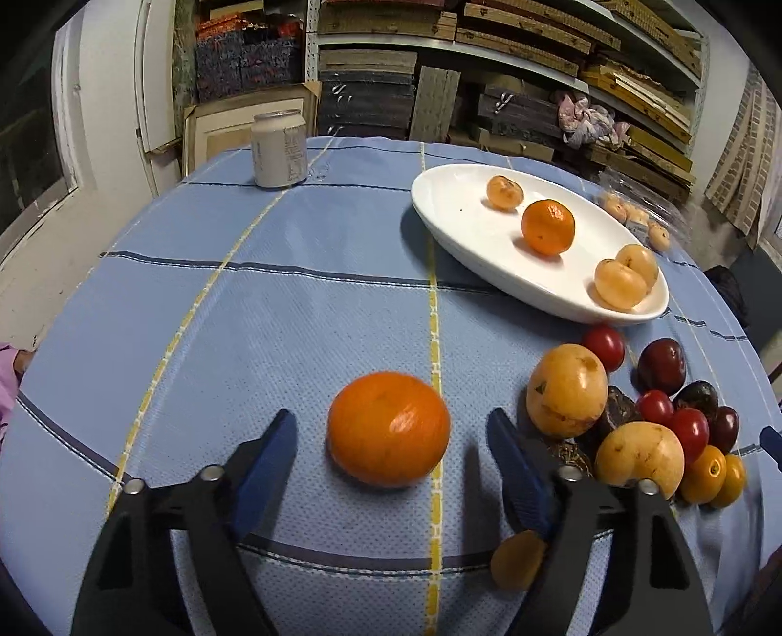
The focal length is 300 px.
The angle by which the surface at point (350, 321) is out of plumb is 90 degrees.
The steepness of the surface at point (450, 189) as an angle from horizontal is 37 degrees.
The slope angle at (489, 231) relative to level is 1 degree.
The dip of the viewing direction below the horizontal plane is 47 degrees.
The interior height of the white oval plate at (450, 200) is 3.3 centimetres.
